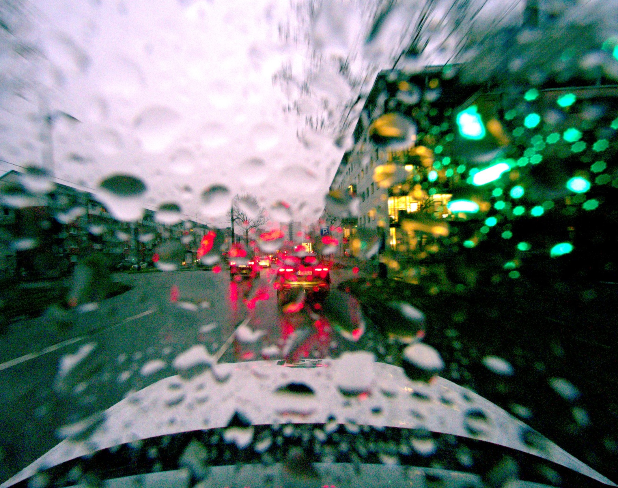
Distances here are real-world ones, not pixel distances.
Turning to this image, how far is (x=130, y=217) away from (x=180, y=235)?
36077 millimetres

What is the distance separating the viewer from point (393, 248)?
32383 millimetres

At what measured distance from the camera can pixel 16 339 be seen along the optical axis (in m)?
5.12

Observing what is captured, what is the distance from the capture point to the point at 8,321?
6434 mm

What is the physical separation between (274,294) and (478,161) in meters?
6.31

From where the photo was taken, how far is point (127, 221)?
223ft

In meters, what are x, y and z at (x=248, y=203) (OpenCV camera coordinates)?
(-9.37, -6.11, 43.07)

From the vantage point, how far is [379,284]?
1127cm

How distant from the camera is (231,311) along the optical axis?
306 inches

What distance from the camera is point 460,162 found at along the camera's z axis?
4313 millimetres

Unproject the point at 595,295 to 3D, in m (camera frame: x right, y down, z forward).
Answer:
(7.29, 1.31, 7.48)

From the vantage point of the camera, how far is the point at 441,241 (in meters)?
32.3

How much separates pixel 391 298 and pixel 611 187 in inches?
1604

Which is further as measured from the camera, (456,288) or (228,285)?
(228,285)

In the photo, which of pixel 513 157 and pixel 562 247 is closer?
pixel 513 157

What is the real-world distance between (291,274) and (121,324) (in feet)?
15.5

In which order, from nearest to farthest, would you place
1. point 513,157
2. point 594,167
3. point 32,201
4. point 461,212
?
1. point 513,157
2. point 461,212
3. point 594,167
4. point 32,201

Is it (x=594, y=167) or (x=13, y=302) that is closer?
(x=13, y=302)

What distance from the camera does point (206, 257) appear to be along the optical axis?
183 ft

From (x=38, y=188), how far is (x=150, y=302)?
2190 inches

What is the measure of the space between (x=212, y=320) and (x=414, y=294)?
565 centimetres

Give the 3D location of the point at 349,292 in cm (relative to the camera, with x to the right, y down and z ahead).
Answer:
(125, 154, 894)

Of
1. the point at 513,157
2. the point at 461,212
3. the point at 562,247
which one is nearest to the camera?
the point at 513,157
